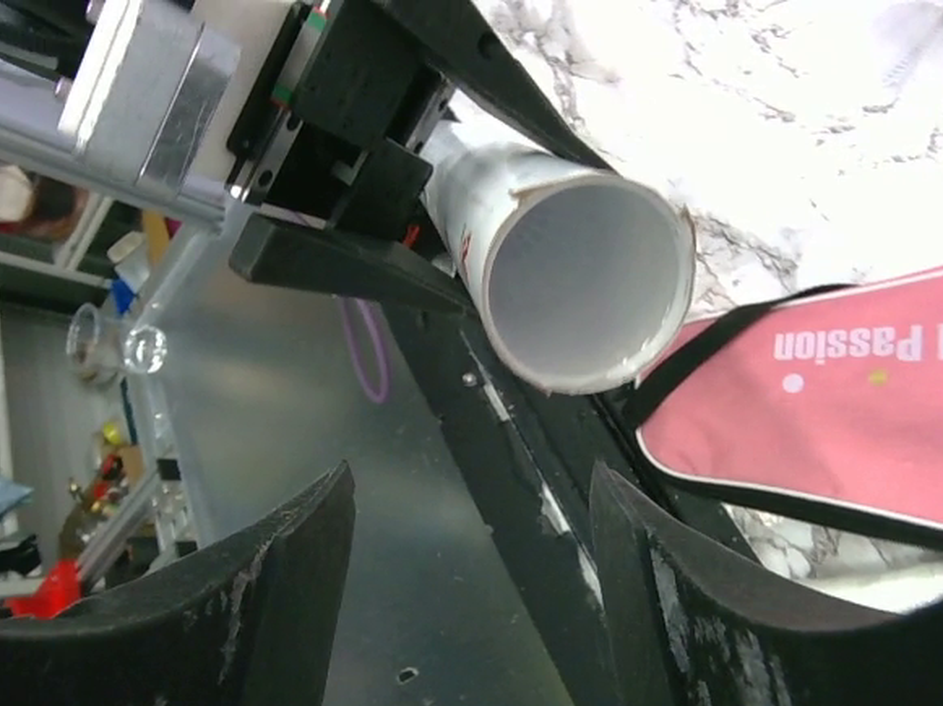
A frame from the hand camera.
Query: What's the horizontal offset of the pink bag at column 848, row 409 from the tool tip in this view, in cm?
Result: The TCP must translate sideways to align with the pink bag, by 18.0 cm to the right.
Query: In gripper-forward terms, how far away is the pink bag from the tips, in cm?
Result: To be level with the pink bag, the gripper must still advance 11.3 cm.
